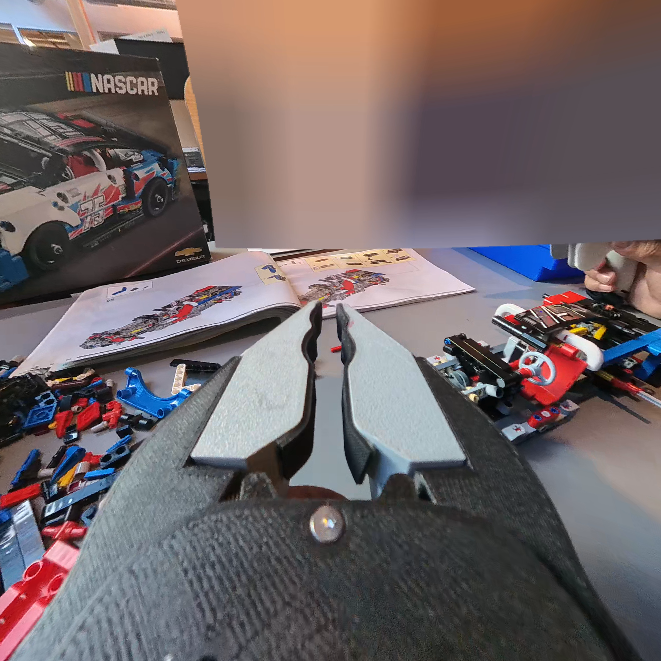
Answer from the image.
- Distance, the spot at [170, 437] to the spot at [2, 37] in centimeters? Leave out the unit.
= 679.8
- Is the gap between the camera and the spot at [432, 405] smaller than 10 cm?
= yes
- I'm trying to figure out if the spot at [2, 37] or the spot at [170, 437] is closer to the camera. Which?
= spot at [170, 437]
- Not the pixel distance, the real one: how far is the spot at [432, 405] from the spot at [122, 311] in centimeters? Leave out the unit.
= 38.7
- What distance is the spot at [302, 291] from the camera at in centimeters? Leave out the unit.
= 38.5
- I'd like to know which is nearer the camera: the spot at [19, 497] or the spot at [122, 311].
= spot at [19, 497]
- Distance between the spot at [19, 497] and the spot at [302, 291] please
Use centimeters. Leave out the unit.
= 30.5
